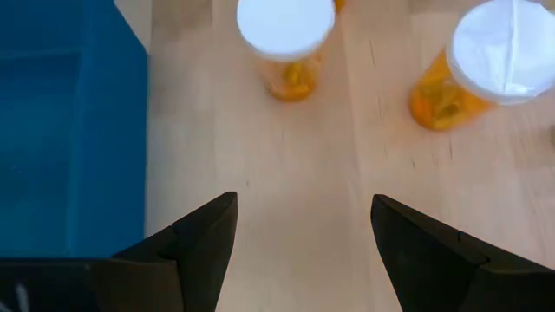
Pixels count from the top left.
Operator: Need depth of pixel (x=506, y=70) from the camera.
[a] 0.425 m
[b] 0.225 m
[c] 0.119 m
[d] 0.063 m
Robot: c
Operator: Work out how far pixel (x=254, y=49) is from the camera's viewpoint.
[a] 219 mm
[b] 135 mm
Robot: b
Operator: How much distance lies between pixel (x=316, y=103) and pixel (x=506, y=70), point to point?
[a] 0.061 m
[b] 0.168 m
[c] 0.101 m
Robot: c
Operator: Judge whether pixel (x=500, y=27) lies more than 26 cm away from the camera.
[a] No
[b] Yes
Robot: a
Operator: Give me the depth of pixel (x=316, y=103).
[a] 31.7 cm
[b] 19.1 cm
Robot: b
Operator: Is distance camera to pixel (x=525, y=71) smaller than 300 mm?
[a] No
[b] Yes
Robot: b
